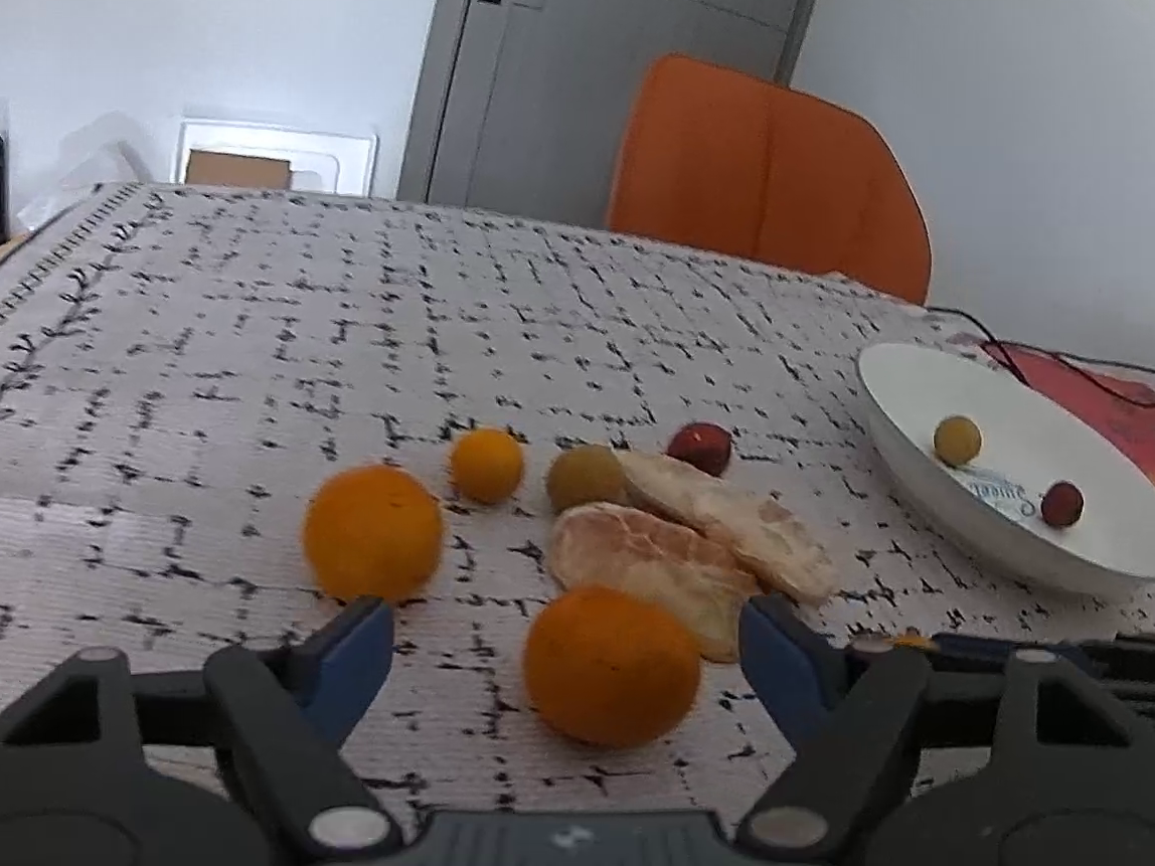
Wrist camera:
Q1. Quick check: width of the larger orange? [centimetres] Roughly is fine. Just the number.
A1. 4

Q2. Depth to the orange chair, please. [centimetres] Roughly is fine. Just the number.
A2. 86

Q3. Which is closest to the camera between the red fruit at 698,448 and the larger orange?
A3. larger orange

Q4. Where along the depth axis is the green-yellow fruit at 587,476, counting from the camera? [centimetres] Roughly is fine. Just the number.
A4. 24

